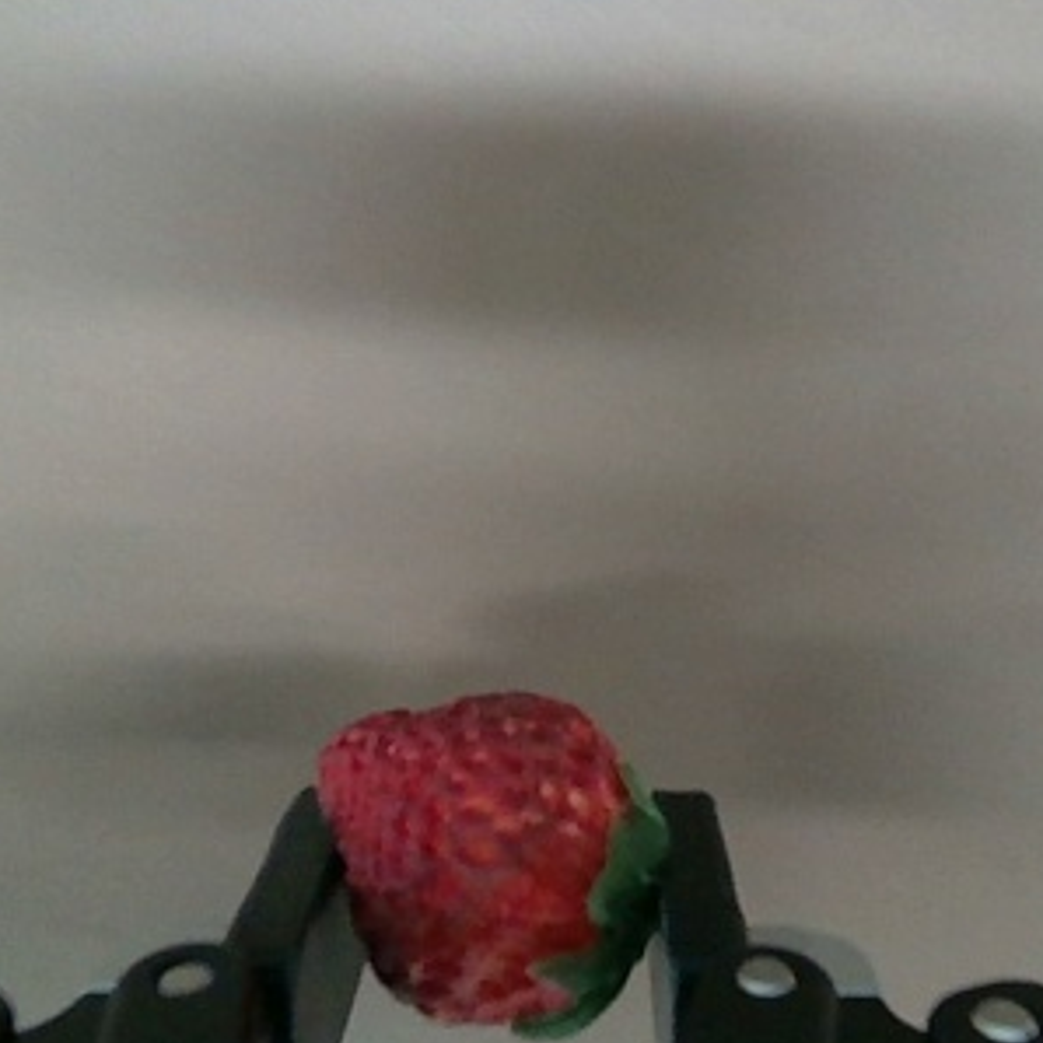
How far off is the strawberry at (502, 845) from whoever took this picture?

The camera is 5.3 inches from the strawberry at (502, 845).

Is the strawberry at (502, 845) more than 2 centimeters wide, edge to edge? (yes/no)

yes

